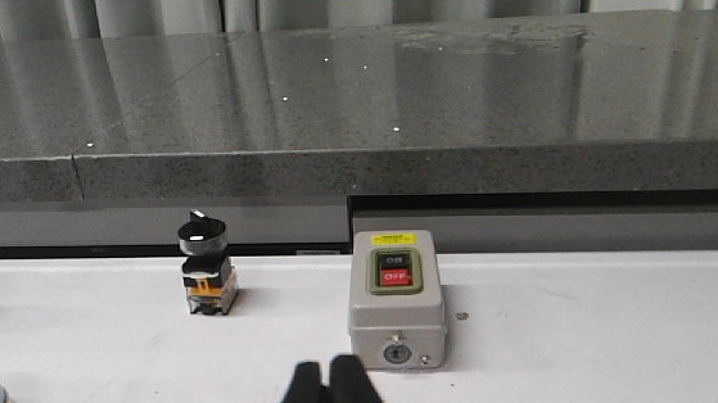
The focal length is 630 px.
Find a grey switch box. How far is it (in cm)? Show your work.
Location: (396, 299)
Edge pixels: (350, 300), (442, 300)
Apparent size = 442 - 350 = 92 px
Physical size ≈ 5.5 cm
Depth = focal length * physical size / apparent size = 630 * 5.5 / 92 = 37.7 cm
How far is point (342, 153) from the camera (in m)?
0.49
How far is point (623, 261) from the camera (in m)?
0.50
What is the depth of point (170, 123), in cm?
59.4
